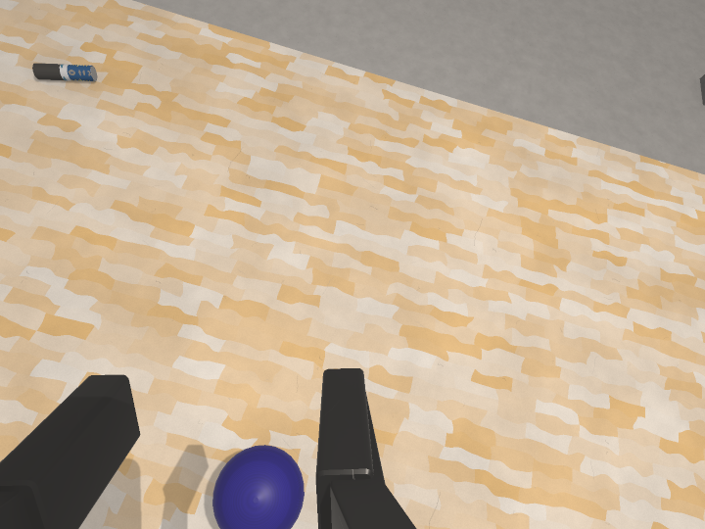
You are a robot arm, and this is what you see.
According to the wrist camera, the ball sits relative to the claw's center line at 14.0 cm down.
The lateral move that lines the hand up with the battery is 23.3 cm left.
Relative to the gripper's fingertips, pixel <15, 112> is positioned 27.3 cm left, 7.5 cm up and 33.1 cm forward.
